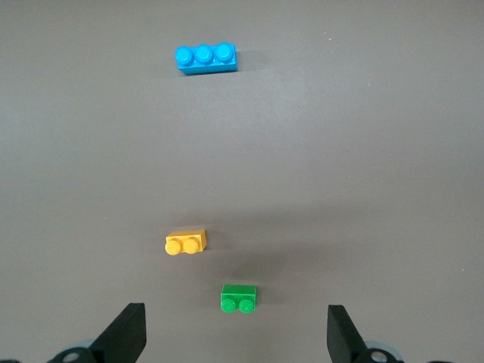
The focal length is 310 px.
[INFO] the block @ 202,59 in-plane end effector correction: 7.6 cm to the left and 24.6 cm up
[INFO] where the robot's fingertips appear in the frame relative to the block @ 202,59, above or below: below
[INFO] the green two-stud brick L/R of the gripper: left
